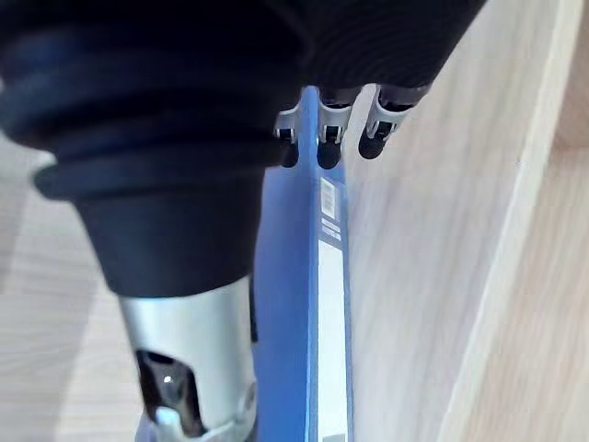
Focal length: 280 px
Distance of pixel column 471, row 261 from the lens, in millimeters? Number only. 131
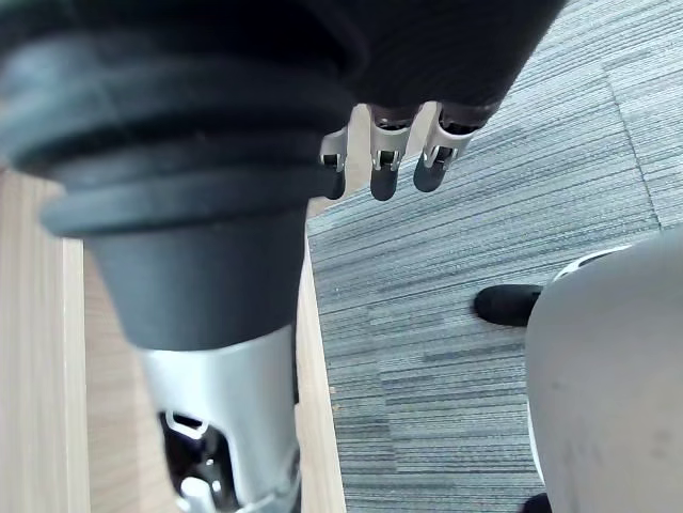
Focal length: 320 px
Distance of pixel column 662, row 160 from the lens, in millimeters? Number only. 477
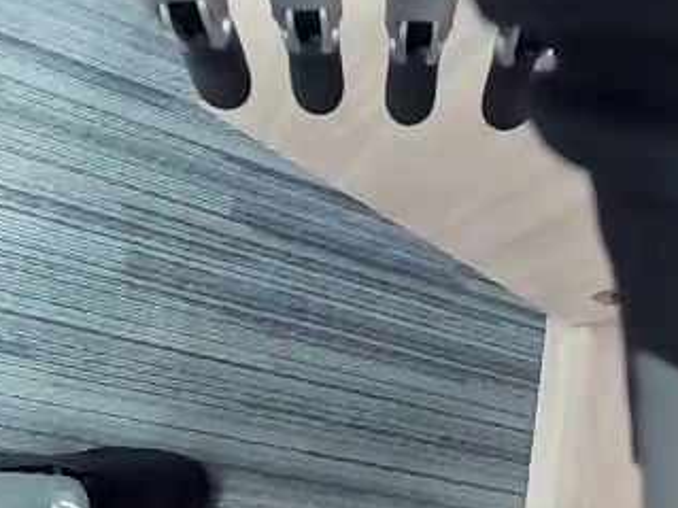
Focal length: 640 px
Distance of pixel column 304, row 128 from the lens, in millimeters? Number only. 499
